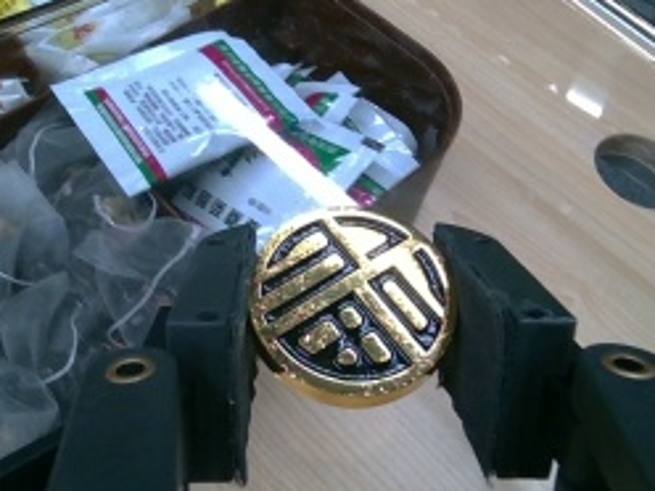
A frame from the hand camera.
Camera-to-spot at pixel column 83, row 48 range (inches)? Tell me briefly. Maybe 9.7 inches.
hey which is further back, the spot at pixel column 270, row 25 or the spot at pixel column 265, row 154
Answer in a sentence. The spot at pixel column 270, row 25 lies farther out.
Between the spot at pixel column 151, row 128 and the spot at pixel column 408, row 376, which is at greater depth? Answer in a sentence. I'd go with the spot at pixel column 151, row 128.
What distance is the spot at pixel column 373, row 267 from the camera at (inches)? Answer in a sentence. I'd estimate 3.6 inches.
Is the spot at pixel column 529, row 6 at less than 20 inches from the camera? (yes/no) Yes.
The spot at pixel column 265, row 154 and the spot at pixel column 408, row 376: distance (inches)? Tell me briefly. Looks like 6.3 inches.
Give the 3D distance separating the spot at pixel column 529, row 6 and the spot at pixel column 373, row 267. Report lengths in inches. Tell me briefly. About 13.6 inches, straight-line.
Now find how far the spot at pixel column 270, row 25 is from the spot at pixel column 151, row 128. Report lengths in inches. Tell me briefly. Around 4.5 inches.
